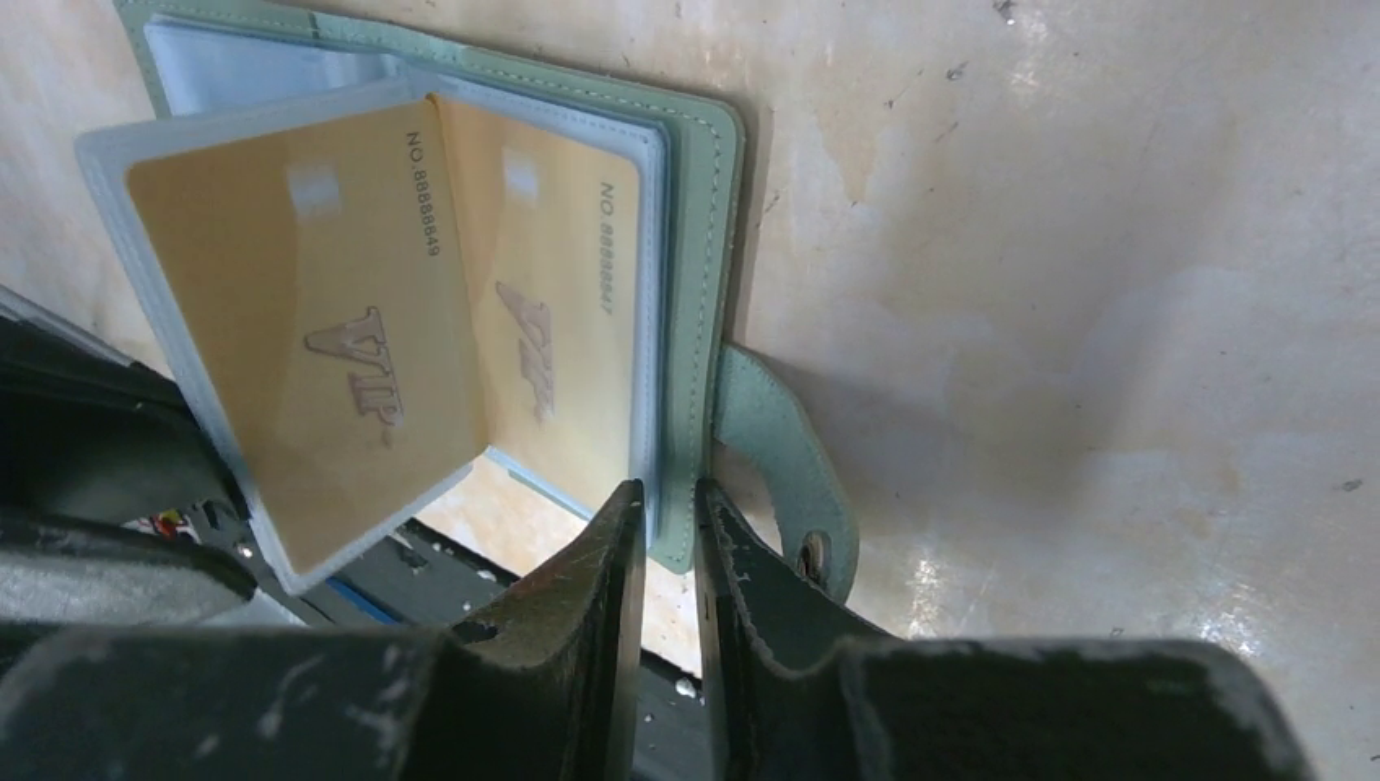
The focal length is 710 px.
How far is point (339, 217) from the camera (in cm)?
12.3
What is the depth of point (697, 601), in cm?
15.5
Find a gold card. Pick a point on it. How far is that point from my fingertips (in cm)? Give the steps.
Where the fingertips would meet: at (671, 492), depth: about 14.9 cm
Gold card: at (300, 218), depth: about 11.8 cm
Ahead = object depth - fingertip depth = 11.8 - 14.9 = -3.1 cm
Right of the fingertips: about -6.2 cm
Down from the fingertips: about -5.0 cm
Distance = sqrt(ahead^2 + right^2 + down^2) = sqrt((-3.1)^2 + (-6.2)^2 + (-5.0)^2) = 8.5 cm
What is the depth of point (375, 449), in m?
0.148
